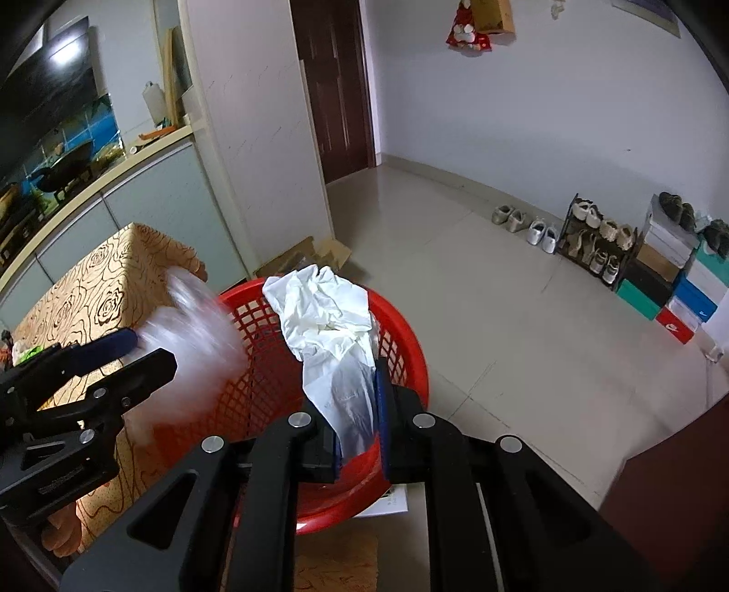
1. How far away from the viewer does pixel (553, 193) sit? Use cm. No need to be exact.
about 122 centimetres
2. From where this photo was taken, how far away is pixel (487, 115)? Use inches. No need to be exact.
about 49 inches
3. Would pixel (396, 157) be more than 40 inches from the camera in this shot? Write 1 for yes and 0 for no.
1
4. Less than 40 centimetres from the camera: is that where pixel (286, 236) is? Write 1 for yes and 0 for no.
0
